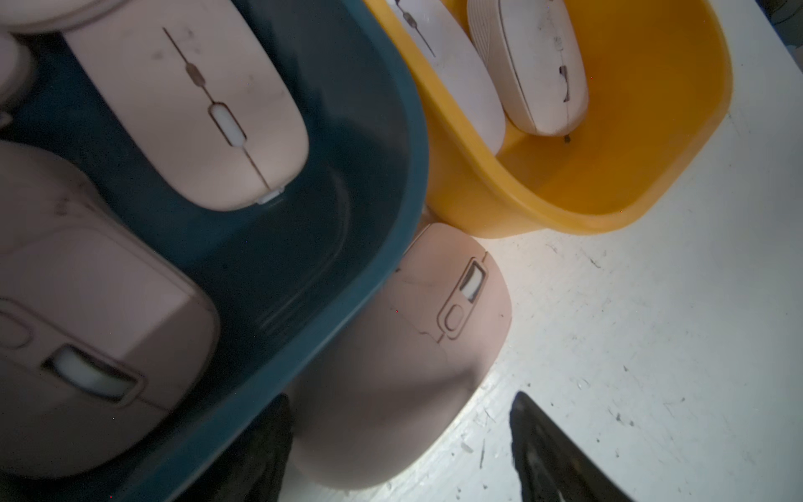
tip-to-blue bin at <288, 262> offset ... 4.6 cm to the left; 2.9 cm up; 4.0 cm forward.
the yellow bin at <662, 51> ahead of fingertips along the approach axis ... 11.4 cm.
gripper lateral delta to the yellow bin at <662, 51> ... 13.9 cm to the right.
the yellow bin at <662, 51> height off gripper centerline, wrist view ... 10.7 cm up.
